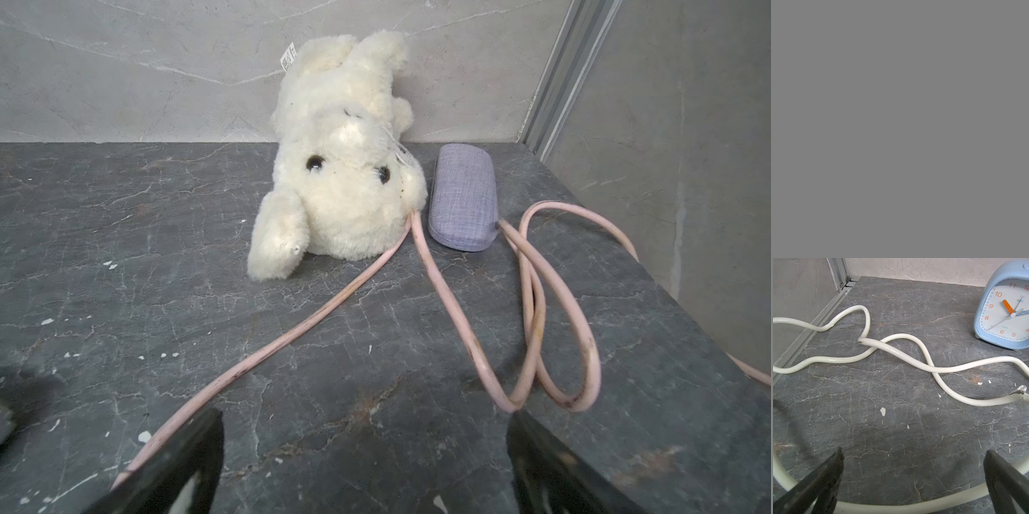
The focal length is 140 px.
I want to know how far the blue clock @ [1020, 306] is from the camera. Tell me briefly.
It's 17.0 centimeters away.
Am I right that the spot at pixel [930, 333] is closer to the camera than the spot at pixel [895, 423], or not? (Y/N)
N.
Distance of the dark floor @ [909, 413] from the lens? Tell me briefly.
Close to 16.9 centimeters.
